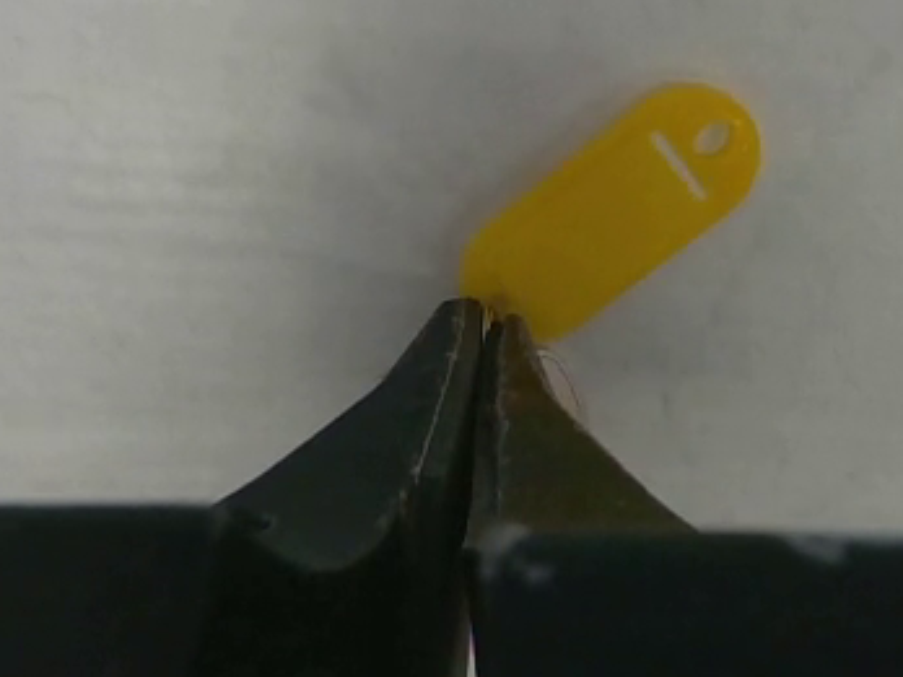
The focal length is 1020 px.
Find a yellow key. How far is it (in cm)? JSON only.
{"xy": [668, 169], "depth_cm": 14.3}
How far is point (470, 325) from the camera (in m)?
0.14
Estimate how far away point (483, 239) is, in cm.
14.7
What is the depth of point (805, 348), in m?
0.16
